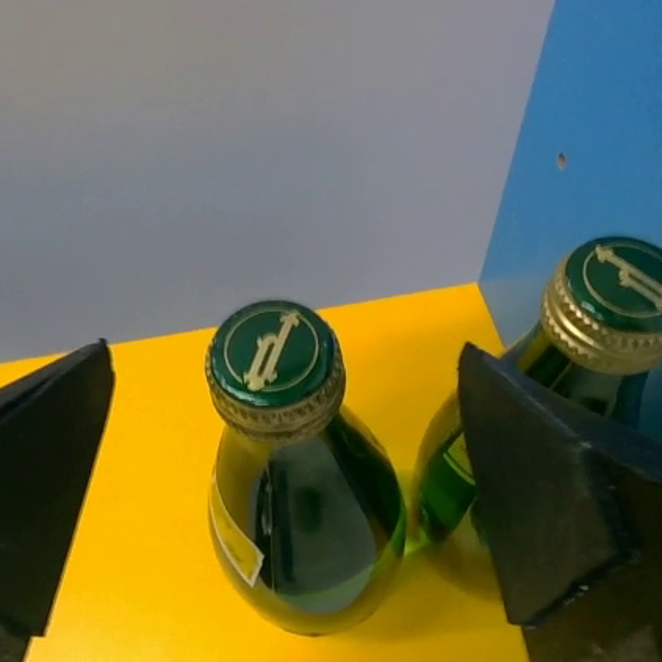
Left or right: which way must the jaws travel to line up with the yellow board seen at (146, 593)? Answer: Hmm, left.
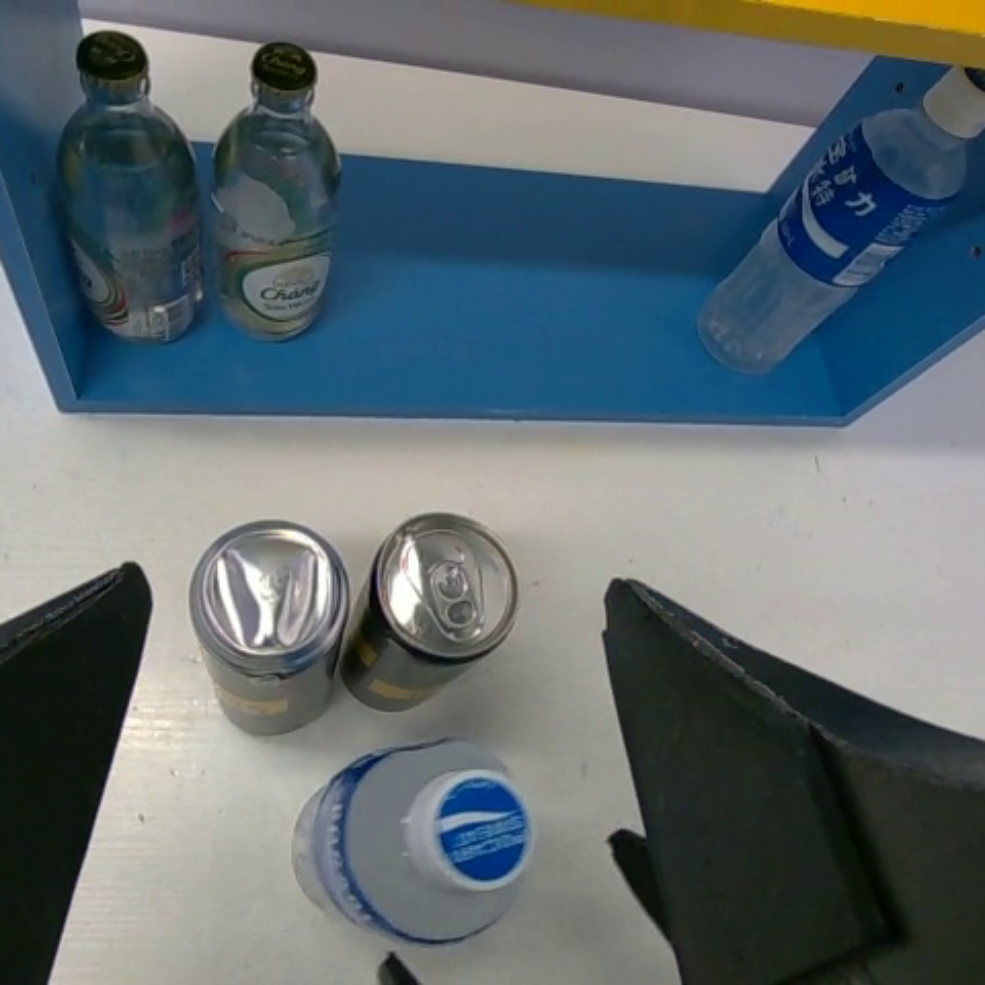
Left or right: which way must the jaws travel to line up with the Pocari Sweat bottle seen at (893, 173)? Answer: Hmm, right.
